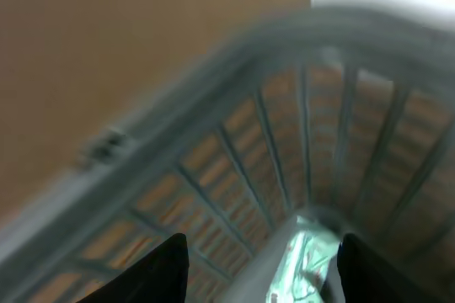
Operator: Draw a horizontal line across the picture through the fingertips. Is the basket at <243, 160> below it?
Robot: no
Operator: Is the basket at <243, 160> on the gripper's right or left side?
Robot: left
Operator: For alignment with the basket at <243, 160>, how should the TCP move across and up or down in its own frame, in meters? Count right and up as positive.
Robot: (-0.014, -0.027)
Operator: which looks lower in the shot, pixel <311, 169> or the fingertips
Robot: the fingertips
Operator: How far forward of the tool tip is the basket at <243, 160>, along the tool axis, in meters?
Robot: 0.117
